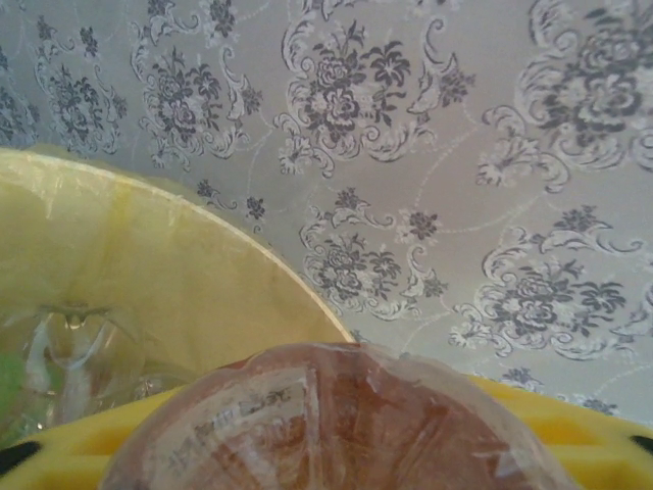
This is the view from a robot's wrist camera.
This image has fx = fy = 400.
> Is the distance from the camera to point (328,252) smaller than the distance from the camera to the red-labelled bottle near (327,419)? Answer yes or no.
No
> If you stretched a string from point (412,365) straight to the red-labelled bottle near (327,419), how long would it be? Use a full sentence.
As the crow flies, point (412,365) to the red-labelled bottle near (327,419) is 18 millimeters.
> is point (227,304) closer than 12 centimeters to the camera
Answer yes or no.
No
